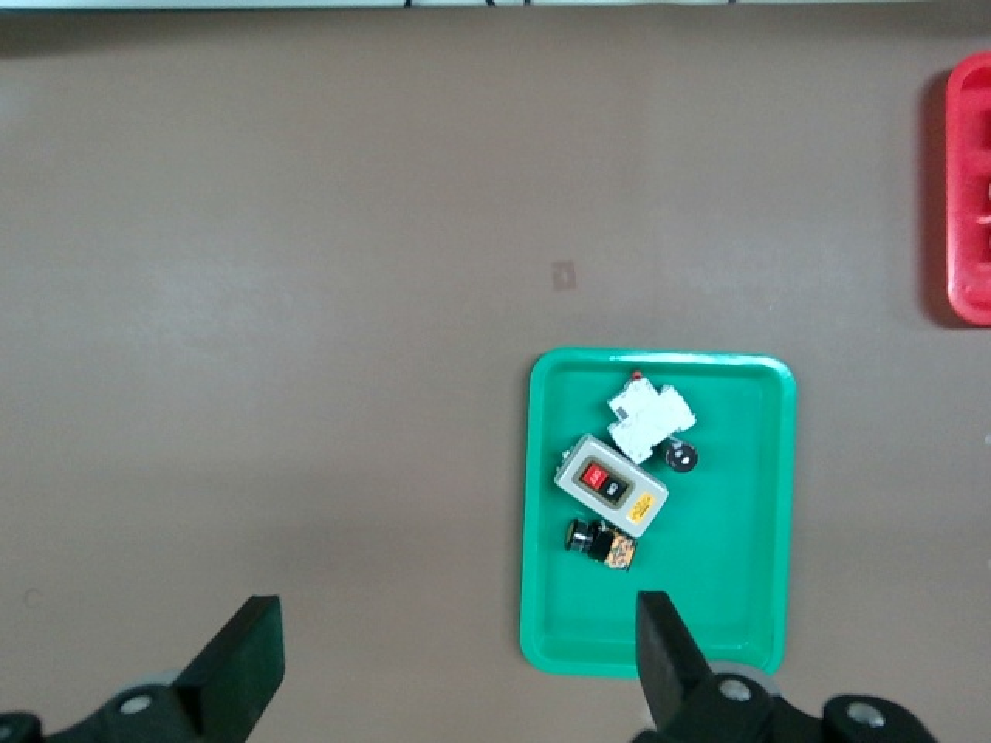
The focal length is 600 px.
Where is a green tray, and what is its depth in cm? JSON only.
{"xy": [714, 550], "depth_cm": 61.9}
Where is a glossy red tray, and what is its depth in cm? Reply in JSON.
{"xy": [962, 127], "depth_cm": 59.1}
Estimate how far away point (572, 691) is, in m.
0.63
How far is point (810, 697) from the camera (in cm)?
62.1
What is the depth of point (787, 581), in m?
0.60
